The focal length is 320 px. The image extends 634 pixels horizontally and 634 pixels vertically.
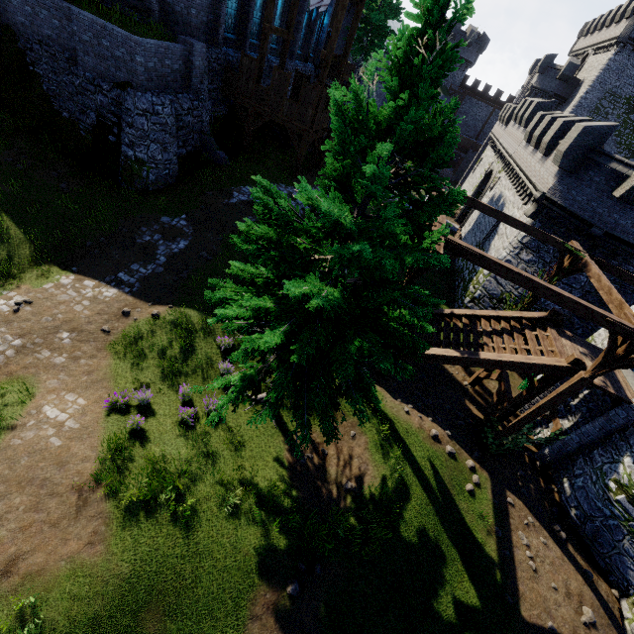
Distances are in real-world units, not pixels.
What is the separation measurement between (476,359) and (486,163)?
34171 mm

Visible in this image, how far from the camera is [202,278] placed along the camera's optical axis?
13.8 m

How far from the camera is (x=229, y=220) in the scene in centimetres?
1608

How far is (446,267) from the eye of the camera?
26.0m

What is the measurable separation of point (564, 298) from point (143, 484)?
39.8ft

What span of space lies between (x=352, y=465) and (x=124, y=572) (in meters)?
6.55

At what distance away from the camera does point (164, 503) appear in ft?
26.2

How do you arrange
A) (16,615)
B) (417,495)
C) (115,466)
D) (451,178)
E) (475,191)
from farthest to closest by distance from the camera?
(451,178)
(475,191)
(417,495)
(115,466)
(16,615)

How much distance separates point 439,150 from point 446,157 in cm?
16

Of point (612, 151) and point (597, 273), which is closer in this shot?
point (597, 273)

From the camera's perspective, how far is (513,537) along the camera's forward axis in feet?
34.6

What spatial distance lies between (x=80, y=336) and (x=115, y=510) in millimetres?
6500

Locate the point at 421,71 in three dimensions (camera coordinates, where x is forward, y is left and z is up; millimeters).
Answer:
(4391, -1448, 3396)

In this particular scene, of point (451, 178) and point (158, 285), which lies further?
point (451, 178)

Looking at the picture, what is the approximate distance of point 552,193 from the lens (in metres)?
16.2

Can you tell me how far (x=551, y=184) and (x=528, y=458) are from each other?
13.5 metres

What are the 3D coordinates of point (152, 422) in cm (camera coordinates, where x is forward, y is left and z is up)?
(965, 502, -321)

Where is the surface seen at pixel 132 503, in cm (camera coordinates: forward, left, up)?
(781, 455, -460)

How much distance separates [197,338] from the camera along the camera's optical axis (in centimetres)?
1210

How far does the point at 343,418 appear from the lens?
8609 mm

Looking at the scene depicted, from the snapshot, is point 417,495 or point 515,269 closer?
point 515,269

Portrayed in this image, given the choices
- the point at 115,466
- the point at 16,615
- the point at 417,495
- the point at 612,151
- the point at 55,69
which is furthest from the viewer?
the point at 612,151

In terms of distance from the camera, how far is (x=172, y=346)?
464 inches
